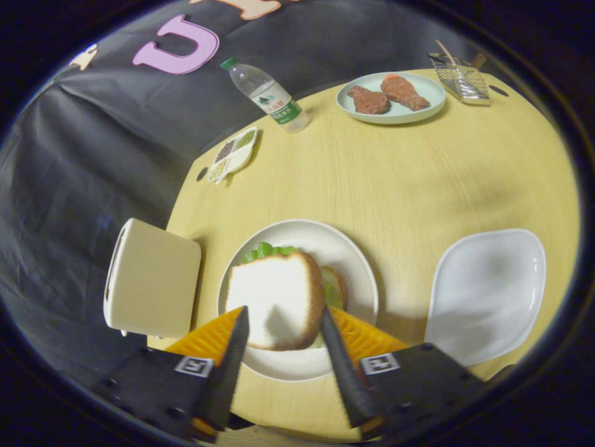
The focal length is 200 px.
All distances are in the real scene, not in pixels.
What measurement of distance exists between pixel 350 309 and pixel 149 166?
92.0 centimetres

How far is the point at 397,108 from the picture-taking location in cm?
26.3

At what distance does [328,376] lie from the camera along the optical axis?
0.148 m

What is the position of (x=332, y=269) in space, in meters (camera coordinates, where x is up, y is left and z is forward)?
(-0.054, -0.036, 0.202)

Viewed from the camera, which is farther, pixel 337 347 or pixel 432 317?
pixel 432 317

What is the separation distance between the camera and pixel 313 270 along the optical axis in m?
0.149

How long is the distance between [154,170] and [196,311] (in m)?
0.726

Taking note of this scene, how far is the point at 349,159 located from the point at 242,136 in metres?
0.353

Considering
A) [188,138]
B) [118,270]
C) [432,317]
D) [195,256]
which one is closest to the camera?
[432,317]

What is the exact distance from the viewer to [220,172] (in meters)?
0.451

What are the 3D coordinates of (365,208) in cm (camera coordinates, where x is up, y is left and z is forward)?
(2.0, -8.1, 23.3)

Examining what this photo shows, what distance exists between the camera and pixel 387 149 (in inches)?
9.82

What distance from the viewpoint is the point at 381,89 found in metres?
0.284

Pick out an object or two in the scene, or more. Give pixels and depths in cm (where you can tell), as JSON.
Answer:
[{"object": "round plate", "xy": [354, 266], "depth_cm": 19.7}, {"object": "leafy greens", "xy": [268, 251]}, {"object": "top bread slice", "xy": [274, 298]}, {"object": "white tray", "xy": [488, 292]}, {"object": "toaster", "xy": [153, 279], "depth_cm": 25.8}]

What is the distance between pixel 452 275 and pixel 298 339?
150 millimetres

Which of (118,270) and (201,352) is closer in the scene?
(201,352)

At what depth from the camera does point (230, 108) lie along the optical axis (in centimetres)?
56.4

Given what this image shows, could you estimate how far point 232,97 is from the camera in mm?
521
